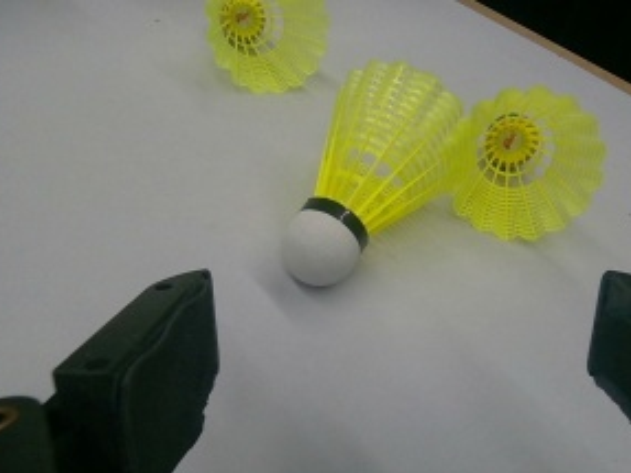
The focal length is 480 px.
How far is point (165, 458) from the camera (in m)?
0.071
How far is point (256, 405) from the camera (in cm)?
13.5
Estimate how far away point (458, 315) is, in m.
0.176
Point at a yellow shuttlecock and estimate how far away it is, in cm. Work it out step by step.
Pixel: (267, 34)
Edge pixels: (212, 46), (324, 46)
Apparent size = 324 − 212 = 112 px
True size ≈ 5.9 cm
Depth = focal length × true size / apparent size = 480 × 5.9 / 112 = 25.3 cm
